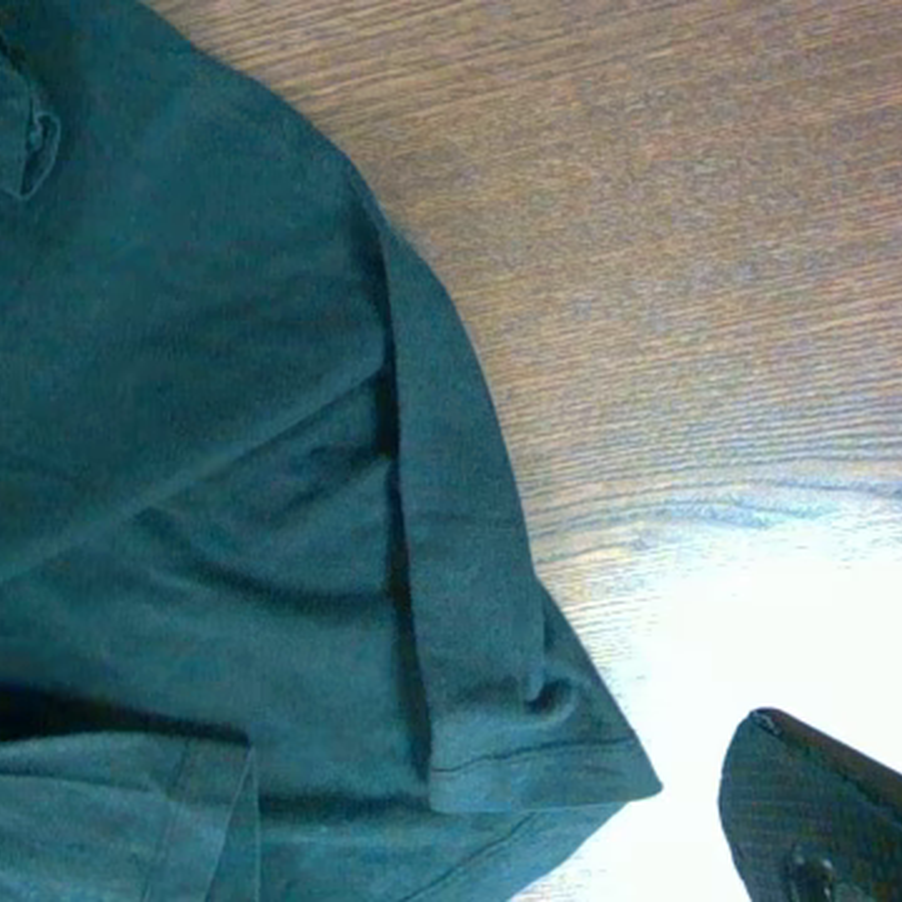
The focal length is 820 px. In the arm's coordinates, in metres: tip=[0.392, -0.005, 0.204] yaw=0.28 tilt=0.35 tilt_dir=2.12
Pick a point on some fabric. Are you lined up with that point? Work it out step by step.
Fabric: pixel (26, 434)
Going straight down, the gripper lands at: (401, 492)
Offset right in the image ≈ -0.149 m
Offset up in the image ≈ 0.019 m
Image right, in the arm's axes = (cos(yaw), sin(yaw)) = (cos(0.28), sin(0.28)) = (0.961, 0.276)
Image up, in the arm's axes = (-sin(yaw), cos(yaw)) = (-0.276, 0.961)
Move = offset right · image right + offset up · image up = -0.149 · (0.961, 0.276) + 0.019 · (-0.276, 0.961) = (-0.148, -0.023) m
Target = tip + move = (0.392, -0.005) + (-0.148, -0.023) = (0.244, -0.028) m
Distance to move = √((-0.148)² + (-0.023)²) = 0.150 m
Lined up (within 0.02 m)? 0.150 ≥ 0.02, so no
